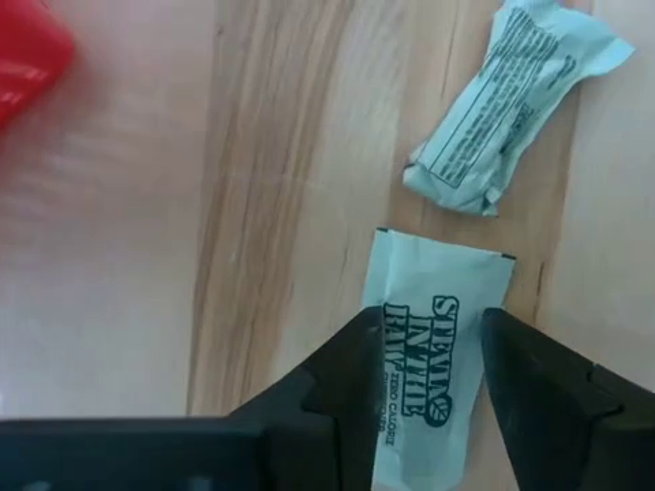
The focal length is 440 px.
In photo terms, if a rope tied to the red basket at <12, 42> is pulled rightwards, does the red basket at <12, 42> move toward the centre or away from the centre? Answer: Toward the centre.
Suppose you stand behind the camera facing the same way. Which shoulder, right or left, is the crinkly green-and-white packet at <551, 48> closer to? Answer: Right.
